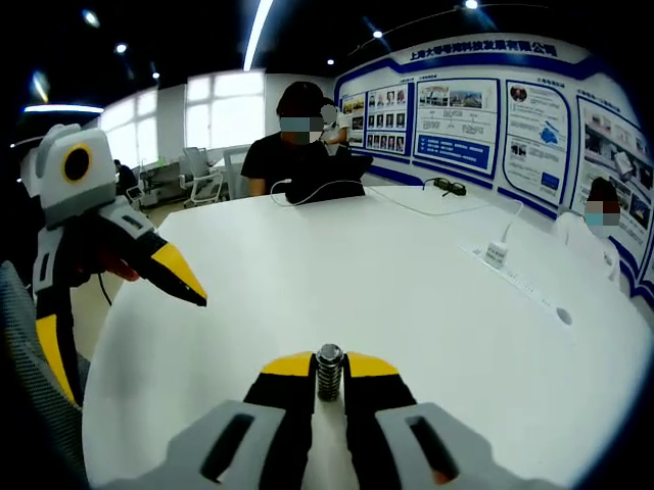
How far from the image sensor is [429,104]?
192.1 centimetres

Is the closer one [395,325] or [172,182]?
[395,325]

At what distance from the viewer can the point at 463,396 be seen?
118 mm

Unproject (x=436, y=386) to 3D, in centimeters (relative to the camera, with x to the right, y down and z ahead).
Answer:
(8.4, 10.6, 13.1)

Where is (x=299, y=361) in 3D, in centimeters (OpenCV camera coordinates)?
(-1.4, 5.1, 9.1)

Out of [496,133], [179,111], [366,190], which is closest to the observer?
[366,190]

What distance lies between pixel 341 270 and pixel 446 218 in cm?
35.3

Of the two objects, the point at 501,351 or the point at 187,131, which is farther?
the point at 187,131

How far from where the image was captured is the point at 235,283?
0.243m

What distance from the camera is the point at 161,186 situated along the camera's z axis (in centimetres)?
328.8

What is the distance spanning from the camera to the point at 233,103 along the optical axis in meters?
3.302

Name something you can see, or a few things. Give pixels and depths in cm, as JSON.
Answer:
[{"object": "spring", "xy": [329, 377], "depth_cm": 11.1}]

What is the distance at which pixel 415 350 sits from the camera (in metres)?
0.165

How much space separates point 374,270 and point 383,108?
3.333 metres

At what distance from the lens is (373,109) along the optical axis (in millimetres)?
2890

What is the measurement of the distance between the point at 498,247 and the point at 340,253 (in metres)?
0.259

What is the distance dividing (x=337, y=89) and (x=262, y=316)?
500.7 centimetres

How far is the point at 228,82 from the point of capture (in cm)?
300.6
